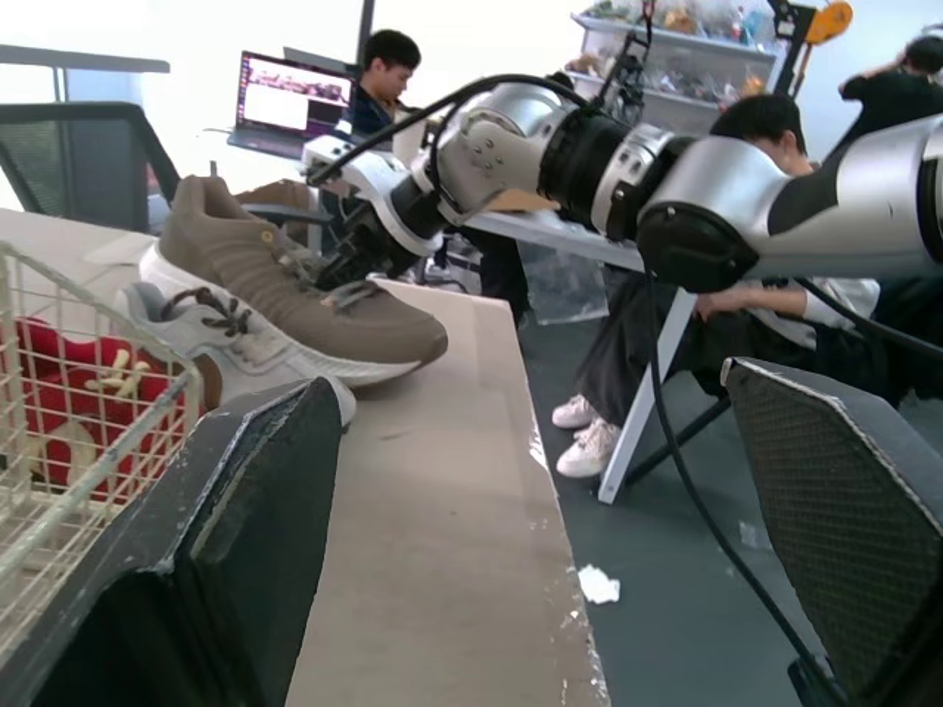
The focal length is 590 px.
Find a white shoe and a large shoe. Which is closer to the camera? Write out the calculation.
White shoe: pixel (254, 360), depth ≈ 35.8 cm
Large shoe: pixel (364, 338), depth ≈ 40.6 cm
Compare the depths: 35.8 < 40.6
Closer to the camera: white shoe
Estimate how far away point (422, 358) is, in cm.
42.2
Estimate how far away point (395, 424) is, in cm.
41.3
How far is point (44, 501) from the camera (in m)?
0.272
